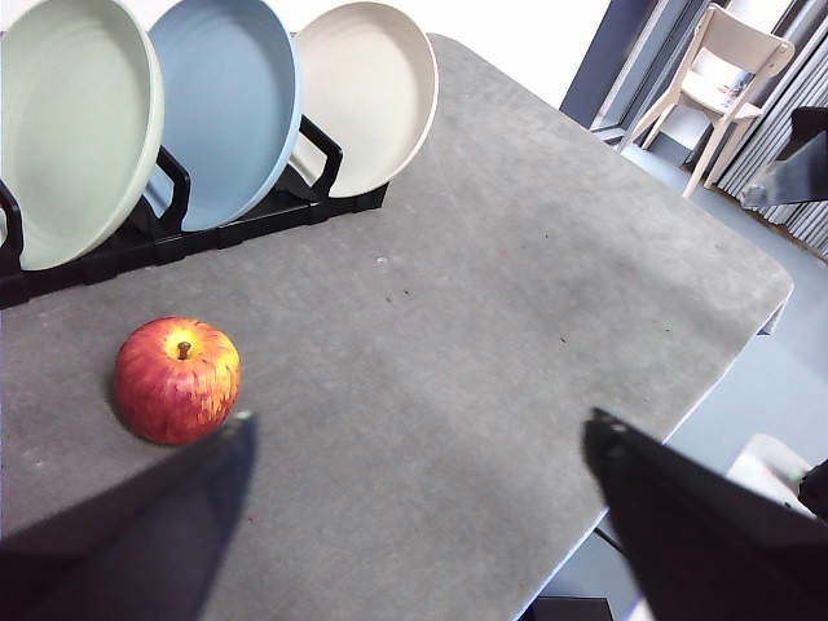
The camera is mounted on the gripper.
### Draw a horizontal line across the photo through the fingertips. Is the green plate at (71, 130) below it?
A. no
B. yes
A.

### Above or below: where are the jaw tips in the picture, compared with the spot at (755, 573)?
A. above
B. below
A.

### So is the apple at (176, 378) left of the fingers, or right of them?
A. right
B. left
B.

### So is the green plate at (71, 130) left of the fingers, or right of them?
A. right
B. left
B.

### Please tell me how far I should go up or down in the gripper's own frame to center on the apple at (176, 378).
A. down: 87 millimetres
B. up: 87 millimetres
A.

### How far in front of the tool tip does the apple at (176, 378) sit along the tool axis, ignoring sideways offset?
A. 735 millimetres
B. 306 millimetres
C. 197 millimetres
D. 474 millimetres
C.

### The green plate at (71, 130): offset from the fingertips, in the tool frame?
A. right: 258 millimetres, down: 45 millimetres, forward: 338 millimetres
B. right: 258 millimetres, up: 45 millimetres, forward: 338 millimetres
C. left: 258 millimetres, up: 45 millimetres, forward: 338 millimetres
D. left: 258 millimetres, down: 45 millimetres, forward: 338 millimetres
C.

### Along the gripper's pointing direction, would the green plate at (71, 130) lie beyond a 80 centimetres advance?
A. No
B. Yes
A.

